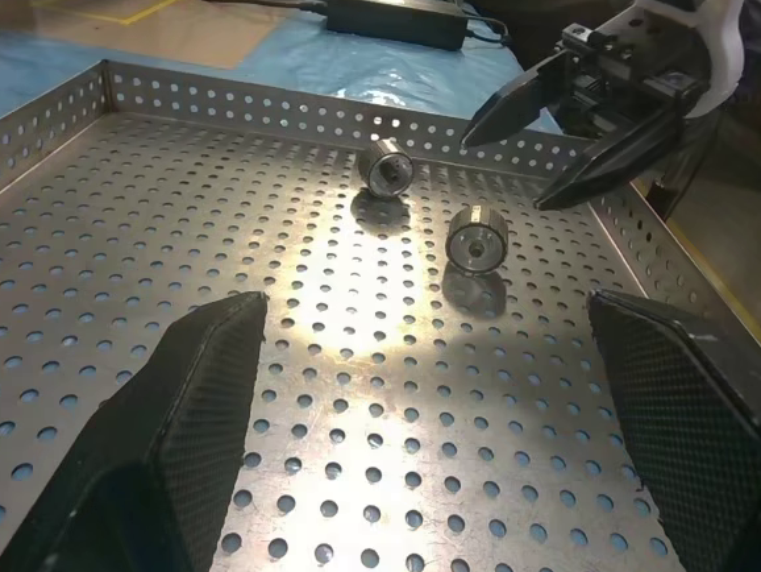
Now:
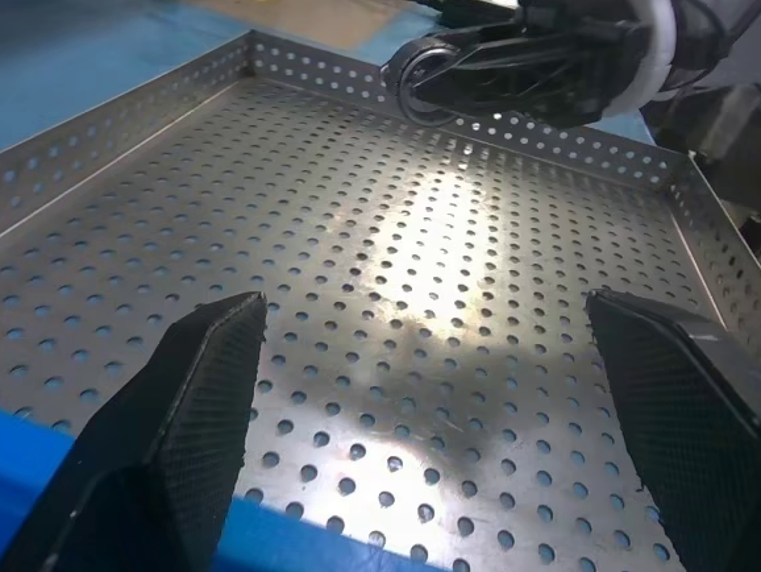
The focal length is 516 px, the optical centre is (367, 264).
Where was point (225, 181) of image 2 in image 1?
[82, 248]
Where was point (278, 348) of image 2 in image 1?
hidden
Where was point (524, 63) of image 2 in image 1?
moved
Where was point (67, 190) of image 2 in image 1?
out of view
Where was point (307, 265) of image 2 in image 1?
hidden
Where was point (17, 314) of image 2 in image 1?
out of view
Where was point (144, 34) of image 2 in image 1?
out of view
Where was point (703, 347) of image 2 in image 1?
on the gripper
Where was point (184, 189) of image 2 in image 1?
[28, 267]
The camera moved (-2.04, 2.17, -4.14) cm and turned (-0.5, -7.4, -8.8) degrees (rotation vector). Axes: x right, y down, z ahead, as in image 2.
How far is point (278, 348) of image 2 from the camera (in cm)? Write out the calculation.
In image 1: hidden, so can't triangulate
Estimated depth ≈ 22.6 cm
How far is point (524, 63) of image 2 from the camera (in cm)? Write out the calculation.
In image 1: it moved, so can't triangulate
Estimated depth ≈ 20.5 cm
